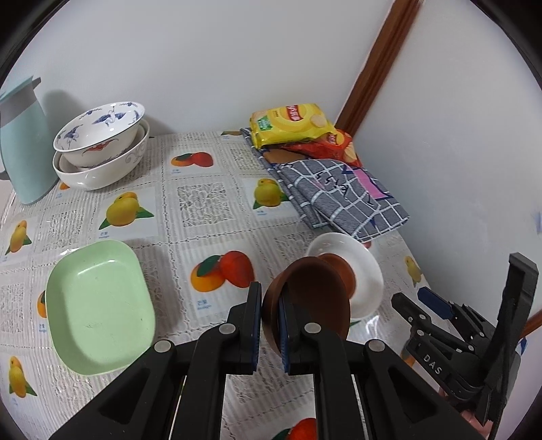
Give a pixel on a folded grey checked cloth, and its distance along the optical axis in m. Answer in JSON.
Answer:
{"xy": [339, 193], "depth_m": 0.379}

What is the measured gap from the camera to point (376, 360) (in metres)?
0.053

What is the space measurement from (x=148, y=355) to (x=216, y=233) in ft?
0.790

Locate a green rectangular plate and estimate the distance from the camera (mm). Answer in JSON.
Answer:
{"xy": [98, 305], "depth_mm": 170}

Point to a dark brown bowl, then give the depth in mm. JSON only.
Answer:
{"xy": [315, 298], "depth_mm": 129}

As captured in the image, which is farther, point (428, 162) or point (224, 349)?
point (428, 162)

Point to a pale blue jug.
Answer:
(24, 146)

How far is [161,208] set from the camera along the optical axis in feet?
0.925

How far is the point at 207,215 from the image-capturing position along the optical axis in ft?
0.989

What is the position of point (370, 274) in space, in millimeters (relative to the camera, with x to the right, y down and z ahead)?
(144, 54, 265)

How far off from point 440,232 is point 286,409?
54.2cm

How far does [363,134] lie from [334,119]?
109 mm

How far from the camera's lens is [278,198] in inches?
14.48

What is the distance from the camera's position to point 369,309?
0.740ft

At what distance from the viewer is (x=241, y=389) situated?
18.1 centimetres

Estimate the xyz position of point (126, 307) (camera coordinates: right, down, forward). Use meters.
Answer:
(-0.156, 0.079, 0.182)

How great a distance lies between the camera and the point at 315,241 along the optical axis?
9.99 inches

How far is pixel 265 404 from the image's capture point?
0.176 metres

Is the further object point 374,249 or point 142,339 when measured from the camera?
point 374,249

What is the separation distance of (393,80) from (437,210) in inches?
15.76

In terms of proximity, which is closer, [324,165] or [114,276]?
[114,276]
